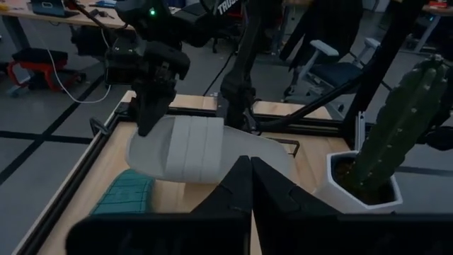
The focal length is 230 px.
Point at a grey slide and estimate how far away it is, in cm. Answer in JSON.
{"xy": [198, 148], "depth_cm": 32.9}
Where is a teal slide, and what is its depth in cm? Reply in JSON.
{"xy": [127, 195], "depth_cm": 43.3}
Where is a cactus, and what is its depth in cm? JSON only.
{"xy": [400, 121], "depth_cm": 33.8}
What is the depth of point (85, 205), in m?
0.485
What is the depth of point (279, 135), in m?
0.738
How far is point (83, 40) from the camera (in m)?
2.667
